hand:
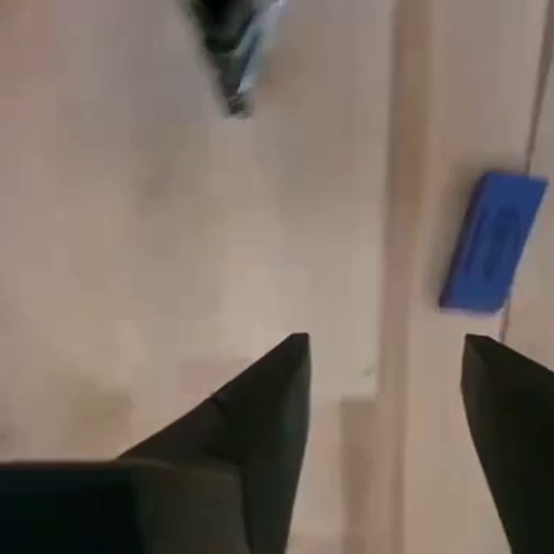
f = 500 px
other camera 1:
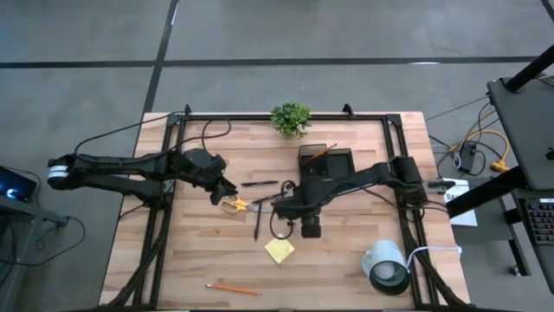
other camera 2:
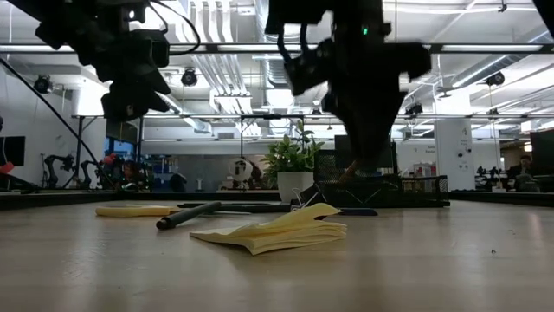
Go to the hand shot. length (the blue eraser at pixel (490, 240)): 4.8 centimeters
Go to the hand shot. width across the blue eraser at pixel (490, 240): 2.1 centimeters
